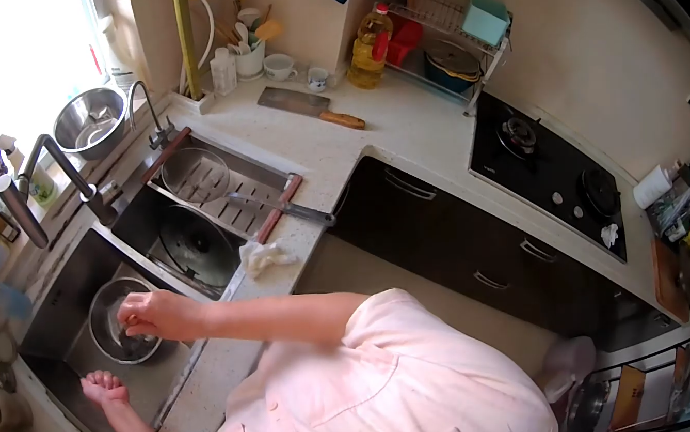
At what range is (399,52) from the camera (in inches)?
36.63

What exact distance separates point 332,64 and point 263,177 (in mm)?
397

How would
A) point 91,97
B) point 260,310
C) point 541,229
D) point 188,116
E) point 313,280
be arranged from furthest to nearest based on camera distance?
point 313,280 > point 541,229 > point 188,116 > point 91,97 > point 260,310

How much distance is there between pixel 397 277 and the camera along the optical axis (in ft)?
4.75

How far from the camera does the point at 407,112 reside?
94.2 cm

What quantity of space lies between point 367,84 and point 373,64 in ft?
0.35

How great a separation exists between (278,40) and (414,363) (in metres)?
1.02

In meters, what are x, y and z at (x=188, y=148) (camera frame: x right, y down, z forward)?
(-0.427, -0.182, 0.777)

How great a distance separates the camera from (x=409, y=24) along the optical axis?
2.911 feet

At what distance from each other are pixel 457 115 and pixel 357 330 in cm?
87.9

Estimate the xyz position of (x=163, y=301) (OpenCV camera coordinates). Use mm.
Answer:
(-218, 109, 330)

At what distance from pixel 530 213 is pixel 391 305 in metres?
0.75

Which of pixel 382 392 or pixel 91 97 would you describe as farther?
pixel 91 97

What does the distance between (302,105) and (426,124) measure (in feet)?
1.28

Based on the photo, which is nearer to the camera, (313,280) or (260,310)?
(260,310)

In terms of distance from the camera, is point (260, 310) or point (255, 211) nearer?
point (260, 310)

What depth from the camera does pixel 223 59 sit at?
0.76 metres

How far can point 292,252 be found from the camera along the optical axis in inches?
26.12

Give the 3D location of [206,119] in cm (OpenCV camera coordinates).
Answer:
(-38.2, -26.4, 78.7)

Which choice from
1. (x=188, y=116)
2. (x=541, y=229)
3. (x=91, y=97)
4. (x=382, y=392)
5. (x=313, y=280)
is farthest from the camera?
(x=313, y=280)

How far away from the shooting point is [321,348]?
35.9 cm

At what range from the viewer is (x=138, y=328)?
0.32m

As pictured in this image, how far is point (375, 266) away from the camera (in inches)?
56.94
